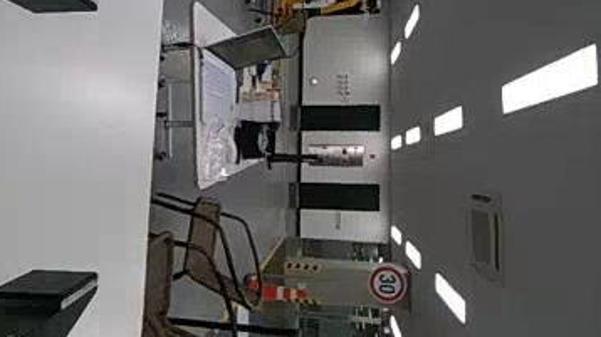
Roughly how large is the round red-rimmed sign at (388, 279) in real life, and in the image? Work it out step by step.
Real size: about 44.8 cm
Edges: (388, 265), (388, 302)
Size in the image = 302 - 265 = 37 px
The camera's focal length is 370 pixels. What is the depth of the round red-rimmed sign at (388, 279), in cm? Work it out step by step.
Depth = focal length * real size / size in the image = 370 * 44.8 / 37 = 448.0 cm
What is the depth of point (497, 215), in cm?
349.1
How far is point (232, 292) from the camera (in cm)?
178.3
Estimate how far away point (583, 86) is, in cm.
228.5
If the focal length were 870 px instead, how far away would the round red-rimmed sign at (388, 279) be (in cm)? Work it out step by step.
Depth = focal length * real size / size in the image = 870 * 44.8 / 37 = 1053.4 cm
